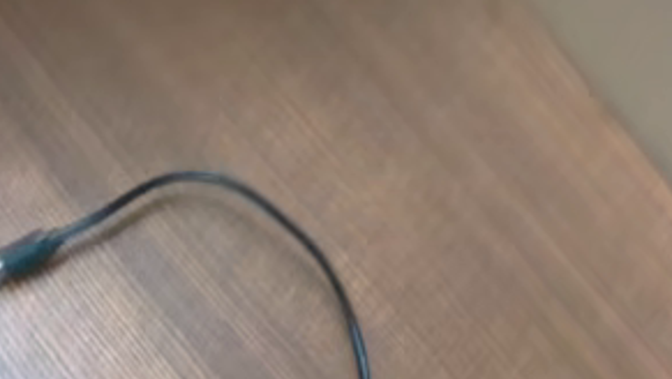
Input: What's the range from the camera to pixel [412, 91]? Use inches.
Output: 14.4 in
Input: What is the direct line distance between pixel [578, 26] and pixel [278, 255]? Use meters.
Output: 0.235 m
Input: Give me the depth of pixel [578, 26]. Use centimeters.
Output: 42.1 cm
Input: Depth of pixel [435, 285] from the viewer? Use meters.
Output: 0.319 m
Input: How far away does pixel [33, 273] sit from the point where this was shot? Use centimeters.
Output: 25.5 cm
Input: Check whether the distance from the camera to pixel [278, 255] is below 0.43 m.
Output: Yes
